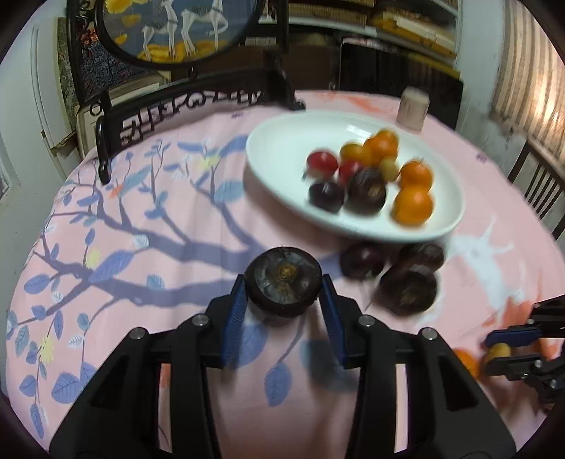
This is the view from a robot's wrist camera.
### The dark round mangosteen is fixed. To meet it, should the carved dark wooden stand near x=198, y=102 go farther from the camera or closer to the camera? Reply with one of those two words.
closer

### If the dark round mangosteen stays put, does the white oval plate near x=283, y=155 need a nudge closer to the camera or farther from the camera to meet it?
closer

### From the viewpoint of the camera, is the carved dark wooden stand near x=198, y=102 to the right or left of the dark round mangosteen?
left

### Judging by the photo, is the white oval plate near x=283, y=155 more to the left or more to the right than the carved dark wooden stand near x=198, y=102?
right

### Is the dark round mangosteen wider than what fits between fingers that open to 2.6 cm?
yep

